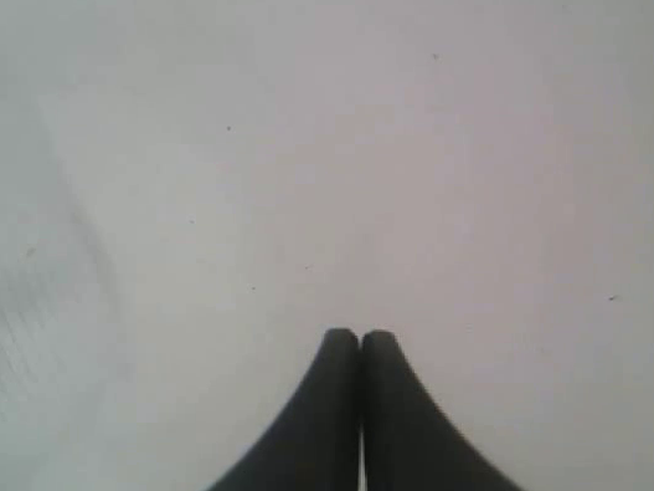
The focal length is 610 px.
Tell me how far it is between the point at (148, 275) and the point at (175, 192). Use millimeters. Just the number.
43
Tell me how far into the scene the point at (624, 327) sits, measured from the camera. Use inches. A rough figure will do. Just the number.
12
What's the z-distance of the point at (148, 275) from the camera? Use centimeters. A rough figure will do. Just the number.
30
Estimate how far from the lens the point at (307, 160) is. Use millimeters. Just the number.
301
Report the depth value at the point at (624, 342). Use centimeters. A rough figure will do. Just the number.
30
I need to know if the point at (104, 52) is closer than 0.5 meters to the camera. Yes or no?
Yes.
